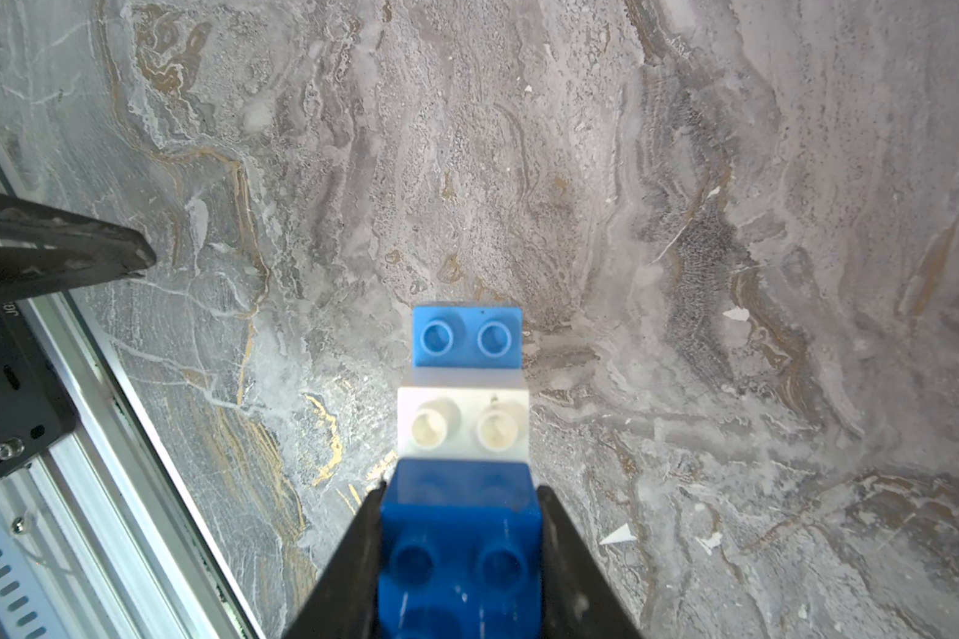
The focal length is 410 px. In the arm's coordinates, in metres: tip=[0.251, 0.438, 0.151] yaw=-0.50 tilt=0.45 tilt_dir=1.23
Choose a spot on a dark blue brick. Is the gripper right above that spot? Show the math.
Dark blue brick: pixel (457, 559)
Where the gripper would land: (465, 513)
Error right in the image ≈ 0.000 m
Error up in the image ≈ 0.001 m
Image right, in the arm's axes = (cos(yaw), sin(yaw)) = (cos(-0.50), sin(-0.50)) = (0.878, -0.479)
Image up, in the arm's axes = (-sin(yaw), cos(yaw)) = (0.479, 0.878)
Move = error right × image right + error up × image up = 0.000 × (0.878, -0.479) + 0.001 × (0.479, 0.878) = (0.000, 0.001) m
New position = tip + move = (0.251, 0.438) + (0.000, 0.001) = (0.251, 0.439) m
Distance to move = √(0.000² + 0.001²) = 0.001 m
Lined up (within 0.02 m)? 0.001 < 0.02, so yes
